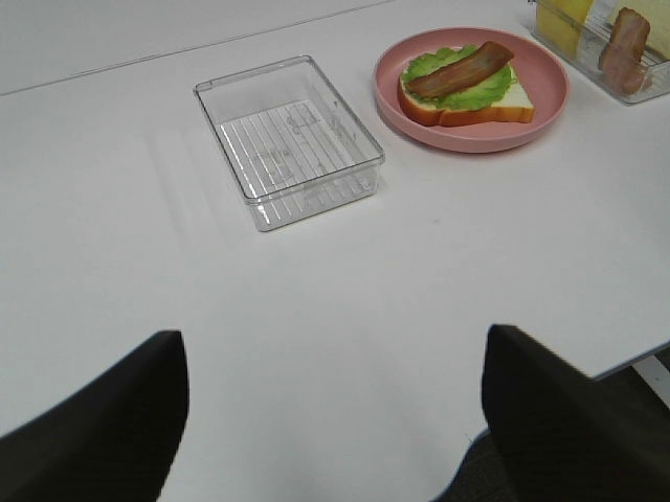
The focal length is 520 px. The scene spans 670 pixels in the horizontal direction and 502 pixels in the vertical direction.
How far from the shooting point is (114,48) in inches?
27.09

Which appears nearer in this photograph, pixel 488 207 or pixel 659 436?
pixel 659 436

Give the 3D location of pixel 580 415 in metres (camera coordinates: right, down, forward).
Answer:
(0.038, 0.029, 0.080)

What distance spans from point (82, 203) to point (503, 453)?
48.8cm

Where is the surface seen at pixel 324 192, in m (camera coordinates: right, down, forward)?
(-0.008, -0.032, 0.469)

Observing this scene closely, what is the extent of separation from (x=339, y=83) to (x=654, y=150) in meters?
0.34

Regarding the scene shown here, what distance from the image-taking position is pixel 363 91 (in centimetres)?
61.0

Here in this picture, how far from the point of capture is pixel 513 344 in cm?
10.5

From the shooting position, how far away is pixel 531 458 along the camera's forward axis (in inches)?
3.82

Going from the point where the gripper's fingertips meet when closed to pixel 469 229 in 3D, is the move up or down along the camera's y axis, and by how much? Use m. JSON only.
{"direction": "up", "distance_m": 0.031}

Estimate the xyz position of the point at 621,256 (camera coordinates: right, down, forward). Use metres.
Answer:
(0.245, 0.024, 0.444)

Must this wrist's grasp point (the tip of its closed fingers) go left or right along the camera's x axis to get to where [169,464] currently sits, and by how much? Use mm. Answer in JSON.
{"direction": "left", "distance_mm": 34}

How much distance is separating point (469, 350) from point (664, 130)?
351 millimetres

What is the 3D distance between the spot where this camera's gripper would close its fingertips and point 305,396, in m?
0.27

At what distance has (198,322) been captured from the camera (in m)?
0.41

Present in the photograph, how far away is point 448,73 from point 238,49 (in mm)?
282

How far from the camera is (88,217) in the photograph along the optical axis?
493 millimetres

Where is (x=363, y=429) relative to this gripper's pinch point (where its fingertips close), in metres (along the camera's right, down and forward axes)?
(0.021, 0.106, 0.234)

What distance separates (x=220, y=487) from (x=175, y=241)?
0.22 meters

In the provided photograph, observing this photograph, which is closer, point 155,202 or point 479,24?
point 155,202

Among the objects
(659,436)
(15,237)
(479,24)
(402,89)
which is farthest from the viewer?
(479,24)

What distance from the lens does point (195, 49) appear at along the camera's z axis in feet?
2.24

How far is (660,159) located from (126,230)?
52.4cm

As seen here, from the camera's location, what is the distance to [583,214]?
476 millimetres

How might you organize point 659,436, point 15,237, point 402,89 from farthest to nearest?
point 402,89
point 15,237
point 659,436

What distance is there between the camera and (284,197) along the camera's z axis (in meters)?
0.45
